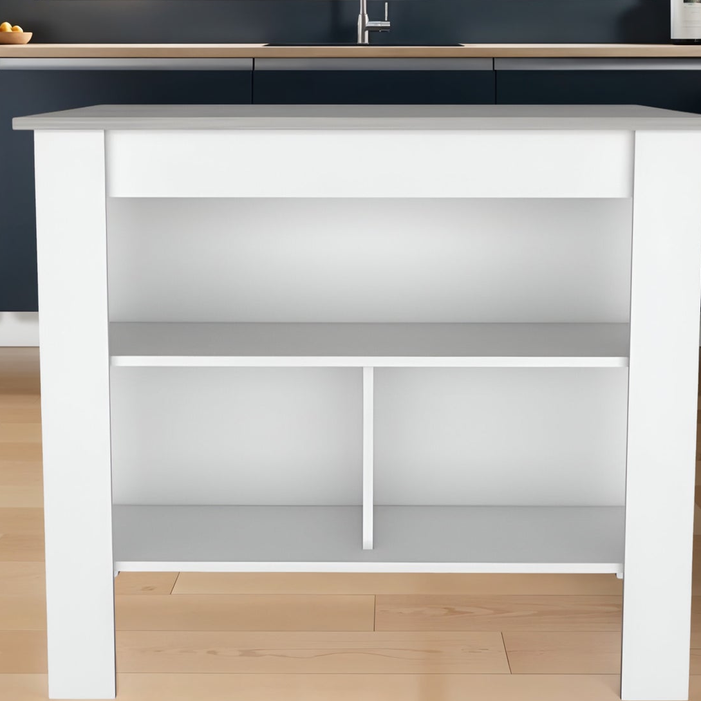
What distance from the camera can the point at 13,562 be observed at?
218 cm

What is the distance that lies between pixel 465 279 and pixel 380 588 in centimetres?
55

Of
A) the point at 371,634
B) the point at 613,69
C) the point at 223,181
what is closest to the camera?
the point at 223,181

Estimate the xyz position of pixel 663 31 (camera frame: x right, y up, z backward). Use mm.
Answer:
(1081, 1102, -4199)

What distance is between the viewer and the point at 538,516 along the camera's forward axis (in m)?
1.92

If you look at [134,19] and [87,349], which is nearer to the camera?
[87,349]

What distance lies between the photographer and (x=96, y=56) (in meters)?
3.68

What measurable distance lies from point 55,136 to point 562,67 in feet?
7.84

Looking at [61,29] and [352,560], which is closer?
[352,560]

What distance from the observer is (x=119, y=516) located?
1.93 metres

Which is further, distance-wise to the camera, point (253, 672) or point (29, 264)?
point (29, 264)

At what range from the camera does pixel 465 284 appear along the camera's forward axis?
196 centimetres

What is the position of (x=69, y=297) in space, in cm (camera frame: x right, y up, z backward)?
(-37, 7, -161)

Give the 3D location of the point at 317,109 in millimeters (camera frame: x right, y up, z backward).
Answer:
(-52, 377, -1909)

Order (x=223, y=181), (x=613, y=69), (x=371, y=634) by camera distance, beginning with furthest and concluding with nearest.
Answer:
(x=613, y=69) → (x=371, y=634) → (x=223, y=181)

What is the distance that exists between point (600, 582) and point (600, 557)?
1.31 feet

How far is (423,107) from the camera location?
2.04 metres

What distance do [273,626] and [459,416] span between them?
1.47ft

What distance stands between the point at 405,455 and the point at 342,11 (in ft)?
8.53

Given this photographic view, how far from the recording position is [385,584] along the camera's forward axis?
2.10 meters

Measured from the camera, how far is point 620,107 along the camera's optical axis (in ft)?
6.30

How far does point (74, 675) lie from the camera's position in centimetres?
170

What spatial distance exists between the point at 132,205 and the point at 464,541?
2.43 feet
